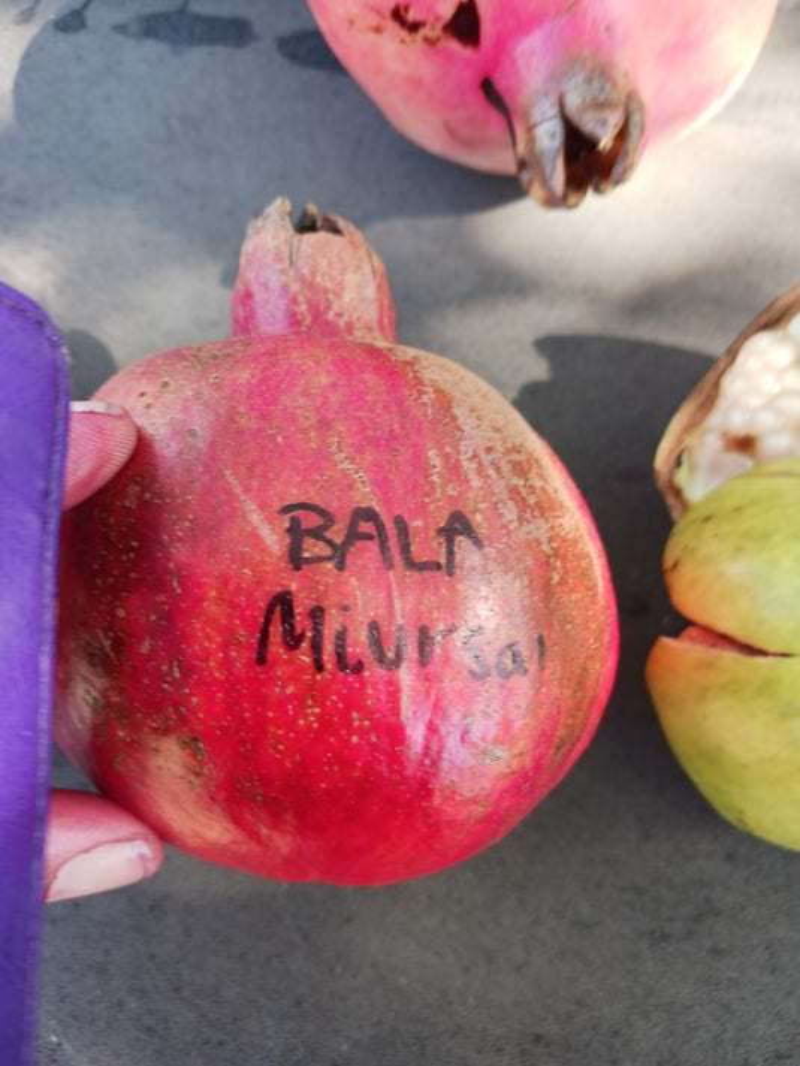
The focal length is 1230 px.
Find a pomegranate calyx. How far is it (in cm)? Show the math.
Location: (310, 278)
Endpoints: (240, 256), (394, 307)
Size in the image = √((394 - 240)² + (307 - 256)²) = 162 px
True size ≈ 3.2 cm
Distance from the camera = focal length · true size / size in the image = 1230 · 3.2 / 162 = 24.3 cm
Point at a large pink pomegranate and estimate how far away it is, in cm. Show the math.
Location: (326, 589)
Endpoints: (278, 201), (368, 882)
Size in the image = √((368 - 278)² + (882 - 201)²) = 687 px
True size ≈ 11.2 cm
Distance from the camera = focal length · true size / size in the image = 1230 · 11.2 / 687 = 20.1 cm
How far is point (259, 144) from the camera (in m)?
0.311
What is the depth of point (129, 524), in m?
0.202
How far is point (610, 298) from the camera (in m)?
0.302
